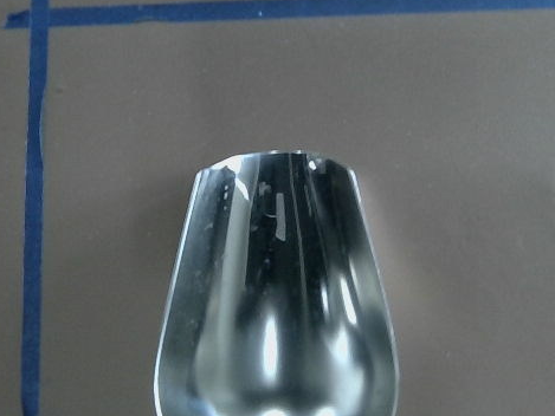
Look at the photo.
- depth reading for the spot at pixel (509, 85): 25.3 centimeters
- the spot at pixel (542, 150) observed depth: 25.1 centimeters
- the spot at pixel (30, 167) z distance from camera: 28.0 centimeters
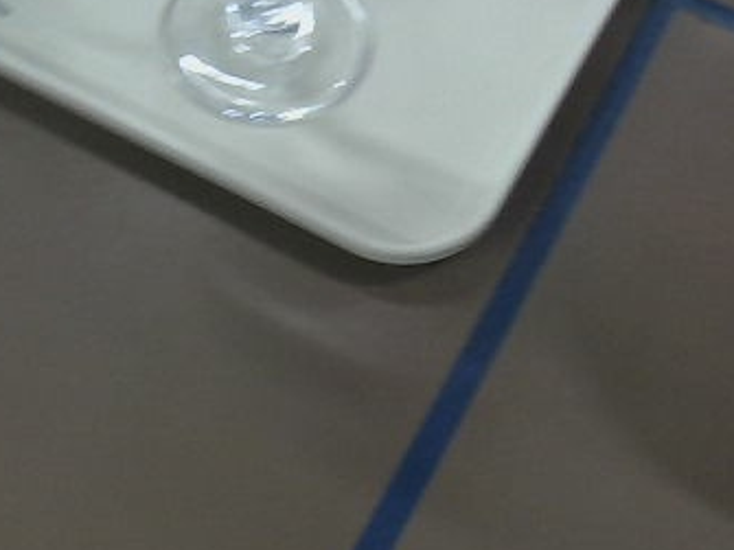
- depth reading for the spot at pixel (658, 542): 28.3 centimeters
- the spot at pixel (196, 463) observed depth: 28.8 centimeters
- the spot at pixel (647, 522) z distance from camera: 28.6 centimeters
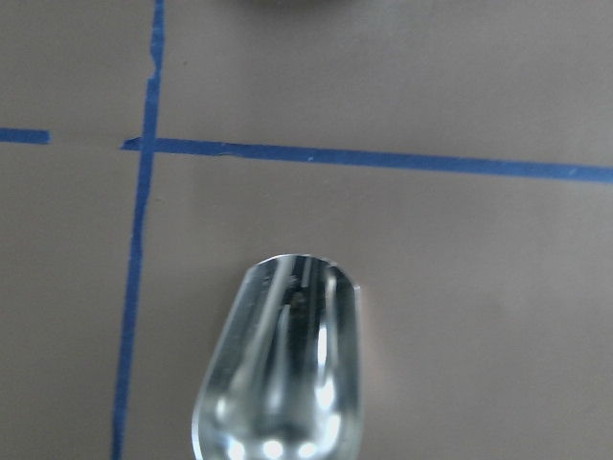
- depth reading for the spot at pixel (454, 86): 29.3 centimeters
- the spot at pixel (193, 371) observed depth: 30.5 centimeters
- the spot at pixel (509, 111) z distance from camera: 29.1 centimeters
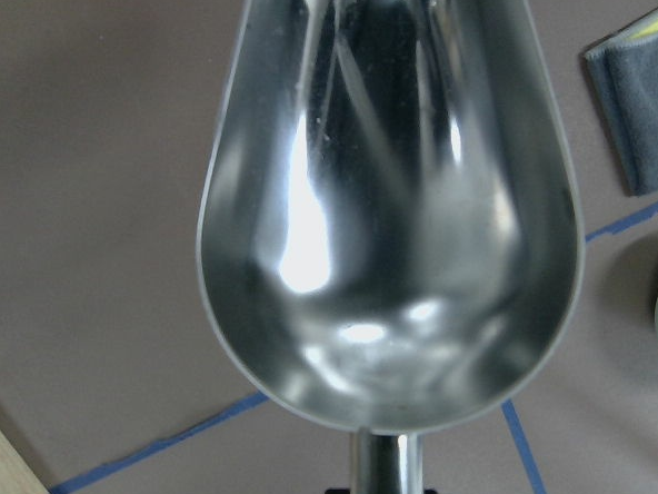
- depth reading for the spot at pixel (482, 295): 16.1 centimeters
- the spot at pixel (430, 293) observed depth: 16.0 centimeters
- the spot at pixel (101, 421) z distance from camera: 37.2 centimeters
